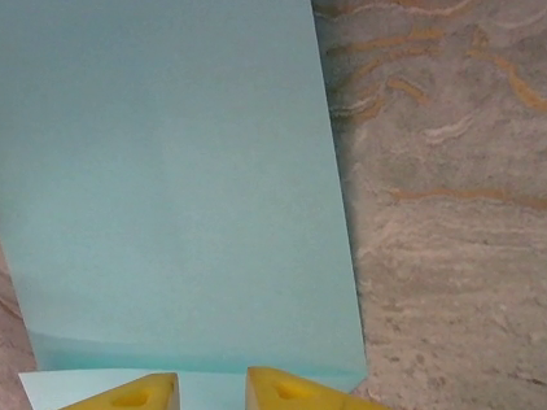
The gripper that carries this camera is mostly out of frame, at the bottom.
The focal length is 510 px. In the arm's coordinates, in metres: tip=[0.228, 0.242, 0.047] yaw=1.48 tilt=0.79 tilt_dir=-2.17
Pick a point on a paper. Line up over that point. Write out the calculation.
Paper: pixel (138, 79)
Spot straight below the gripper: (299, 348)
Error right in the image ≈ -0.036 m
Error up in the image ≈ 0.063 m
Image right, in the arm's axes = (cos(yaw), sin(yaw)) = (cos(1.48), sin(1.48)) = (0.091, 0.996)
Image up, in the arm's axes = (-sin(yaw), cos(yaw)) = (-0.996, 0.091)
Move = error right × image right + error up × image up = -0.036 × (0.091, 0.996) + 0.063 × (-0.996, 0.091) = (-0.066, -0.030) m
New position = tip + move = (0.228, 0.242) + (-0.066, -0.030) = (0.162, 0.212) m
Length of the move = √((-0.066)² + (-0.030)²) = 0.072 m
Already lined up (within 0.02 m)? 0.072 ≥ 0.02, so no
